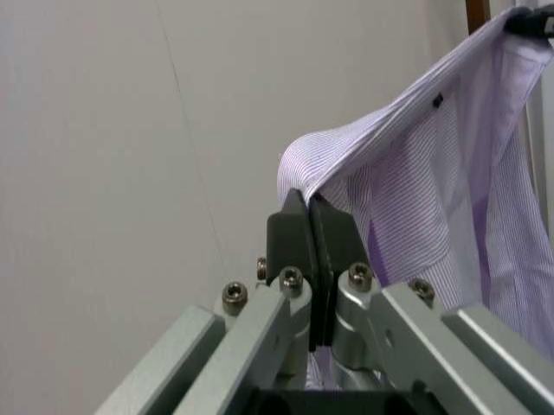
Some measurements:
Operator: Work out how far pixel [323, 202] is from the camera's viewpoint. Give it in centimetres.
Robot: Roughly 13.4 cm from the viewpoint.
